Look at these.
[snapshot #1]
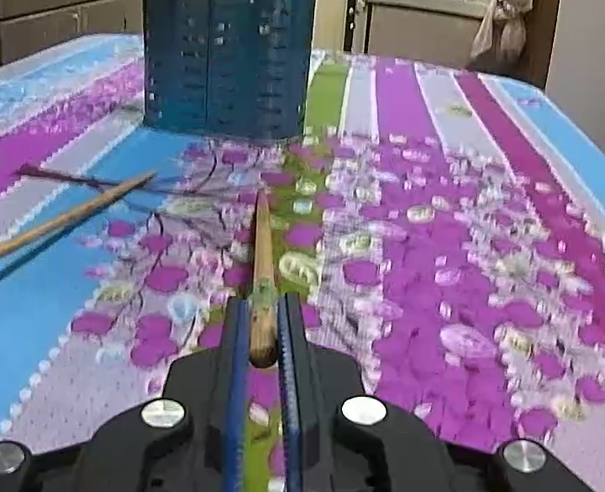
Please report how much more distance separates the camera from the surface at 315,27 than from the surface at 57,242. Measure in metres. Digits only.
2.724
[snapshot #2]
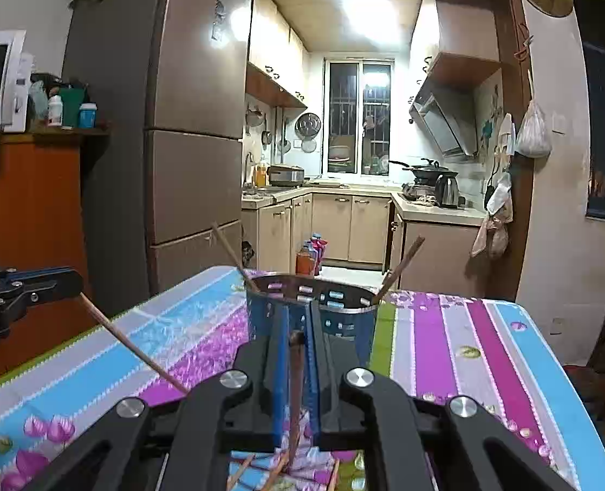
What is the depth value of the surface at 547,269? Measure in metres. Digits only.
1.277
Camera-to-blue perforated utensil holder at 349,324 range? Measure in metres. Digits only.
0.322
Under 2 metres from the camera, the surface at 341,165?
no
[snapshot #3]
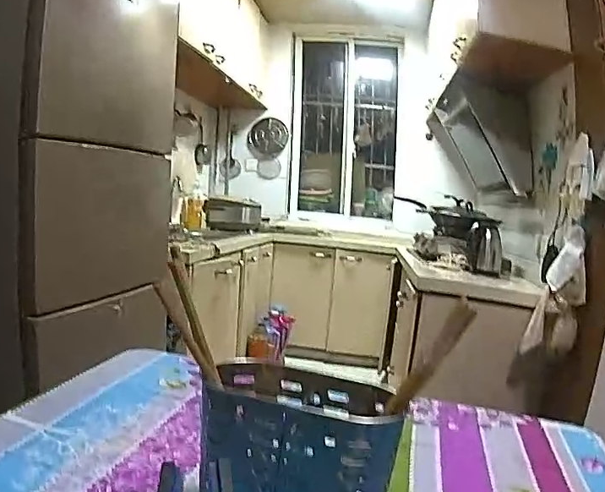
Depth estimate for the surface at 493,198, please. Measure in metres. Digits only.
2.801
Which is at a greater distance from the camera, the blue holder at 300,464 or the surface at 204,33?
surface at 204,33
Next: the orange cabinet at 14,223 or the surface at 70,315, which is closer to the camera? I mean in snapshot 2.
orange cabinet at 14,223
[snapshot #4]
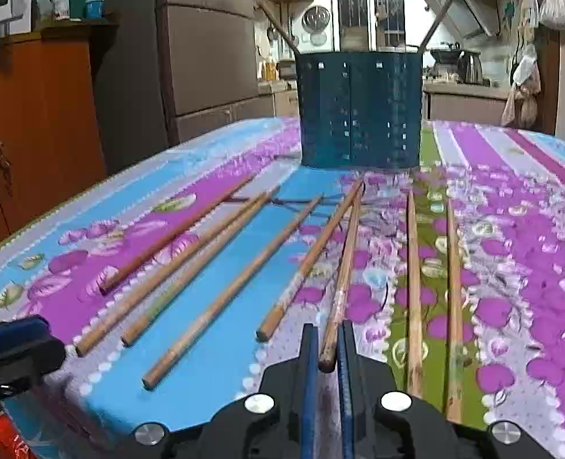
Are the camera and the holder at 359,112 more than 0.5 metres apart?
no
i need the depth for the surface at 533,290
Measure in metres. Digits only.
0.171
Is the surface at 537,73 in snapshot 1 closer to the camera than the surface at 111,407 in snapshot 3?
no
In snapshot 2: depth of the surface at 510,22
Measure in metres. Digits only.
1.115
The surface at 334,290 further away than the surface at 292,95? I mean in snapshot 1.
no
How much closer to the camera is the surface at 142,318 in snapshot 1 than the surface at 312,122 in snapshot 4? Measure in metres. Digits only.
0.175
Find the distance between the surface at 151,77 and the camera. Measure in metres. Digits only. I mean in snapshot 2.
0.829
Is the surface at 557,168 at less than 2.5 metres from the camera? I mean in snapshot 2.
yes
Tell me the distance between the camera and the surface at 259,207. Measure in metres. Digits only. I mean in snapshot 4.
0.322
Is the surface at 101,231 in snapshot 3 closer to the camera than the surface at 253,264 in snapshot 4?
no
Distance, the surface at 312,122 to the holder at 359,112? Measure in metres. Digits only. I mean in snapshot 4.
0.060
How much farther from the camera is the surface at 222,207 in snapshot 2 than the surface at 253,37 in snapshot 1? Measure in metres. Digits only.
0.916
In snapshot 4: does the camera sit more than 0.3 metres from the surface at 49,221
yes
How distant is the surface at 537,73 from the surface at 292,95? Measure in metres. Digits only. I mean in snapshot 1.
1.361
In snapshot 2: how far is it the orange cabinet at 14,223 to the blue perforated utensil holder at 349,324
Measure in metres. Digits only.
0.897
